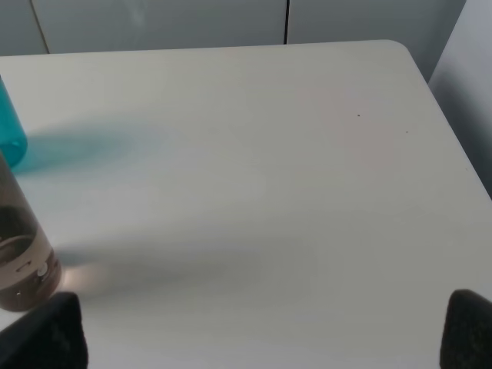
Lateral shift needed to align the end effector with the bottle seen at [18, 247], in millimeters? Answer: 160 mm left
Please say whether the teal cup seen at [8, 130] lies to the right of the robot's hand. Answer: no
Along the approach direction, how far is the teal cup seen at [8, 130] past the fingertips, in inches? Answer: roughly 14.8 in
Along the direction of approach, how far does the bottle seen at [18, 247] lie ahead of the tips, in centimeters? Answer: roughly 20.1 cm
